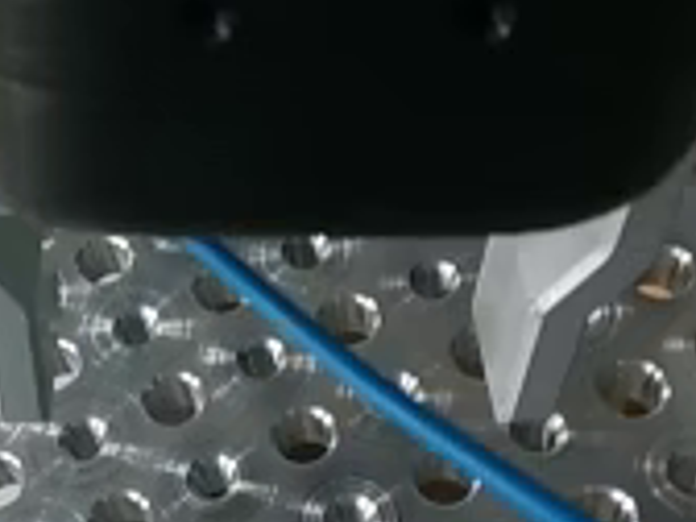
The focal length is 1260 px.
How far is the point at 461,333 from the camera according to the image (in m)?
0.185

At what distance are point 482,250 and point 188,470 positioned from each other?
5.5 centimetres

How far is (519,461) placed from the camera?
0.568 feet

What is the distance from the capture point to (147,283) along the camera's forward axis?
19.3 centimetres

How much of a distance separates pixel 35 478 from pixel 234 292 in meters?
0.041

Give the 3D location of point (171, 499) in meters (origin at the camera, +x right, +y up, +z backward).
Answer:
(-0.024, -0.033, -0.172)

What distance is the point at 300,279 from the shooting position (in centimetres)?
19.2

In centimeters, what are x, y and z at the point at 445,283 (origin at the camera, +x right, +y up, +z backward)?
(1.4, -0.3, -19.1)

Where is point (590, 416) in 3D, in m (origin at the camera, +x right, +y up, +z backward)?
(0.033, -0.021, -0.177)

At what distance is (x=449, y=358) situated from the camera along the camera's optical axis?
182 millimetres

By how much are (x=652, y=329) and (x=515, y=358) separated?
34 millimetres

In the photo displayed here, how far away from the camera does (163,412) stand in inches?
7.15

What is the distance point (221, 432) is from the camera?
0.178 metres

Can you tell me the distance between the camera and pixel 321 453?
0.181m

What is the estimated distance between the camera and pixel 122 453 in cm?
17.6
